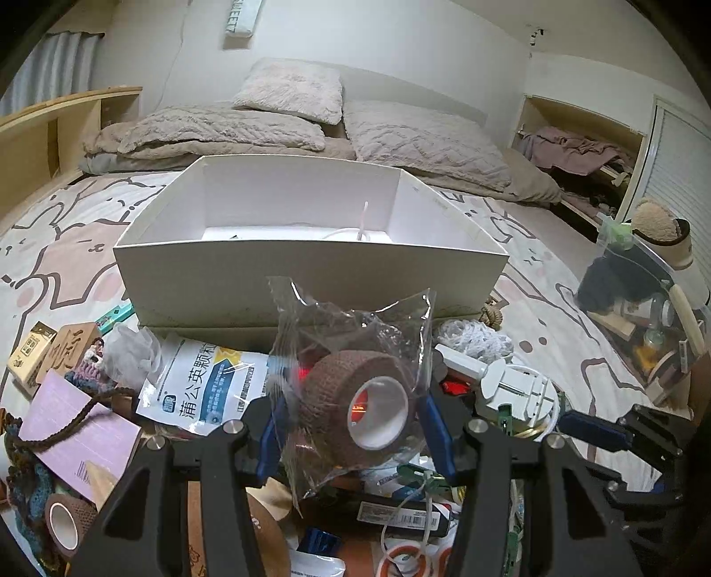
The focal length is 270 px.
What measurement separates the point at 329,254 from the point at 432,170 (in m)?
0.849

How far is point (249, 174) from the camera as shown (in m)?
0.343

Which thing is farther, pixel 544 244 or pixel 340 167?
pixel 544 244

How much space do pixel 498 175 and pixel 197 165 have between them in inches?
41.52

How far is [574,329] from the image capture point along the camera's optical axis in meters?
0.356

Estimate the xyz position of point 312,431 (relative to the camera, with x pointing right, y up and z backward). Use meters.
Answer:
(-0.015, -0.046, -0.091)

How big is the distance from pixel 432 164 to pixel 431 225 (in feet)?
2.127

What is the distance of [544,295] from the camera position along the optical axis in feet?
1.380

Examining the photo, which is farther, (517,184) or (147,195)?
(517,184)

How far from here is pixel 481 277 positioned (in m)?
0.218

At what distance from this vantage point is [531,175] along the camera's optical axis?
3.142ft

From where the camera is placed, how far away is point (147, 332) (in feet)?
0.475

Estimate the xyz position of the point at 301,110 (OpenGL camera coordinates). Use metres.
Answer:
(-0.177, 0.667, -0.754)

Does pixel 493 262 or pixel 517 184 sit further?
pixel 517 184

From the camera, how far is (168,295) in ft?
0.510

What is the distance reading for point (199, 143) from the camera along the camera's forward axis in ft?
1.968

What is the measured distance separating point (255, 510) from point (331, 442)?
75 mm

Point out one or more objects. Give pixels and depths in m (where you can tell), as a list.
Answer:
- pink card (75, 435)
- bed (66, 248)
- brown bandage roll (355, 408): 0.095 m
- white-and-blue pouch (208, 381): 0.149 m
- white box (310, 284): 0.180 m
- loose brown tape roll (66, 523)
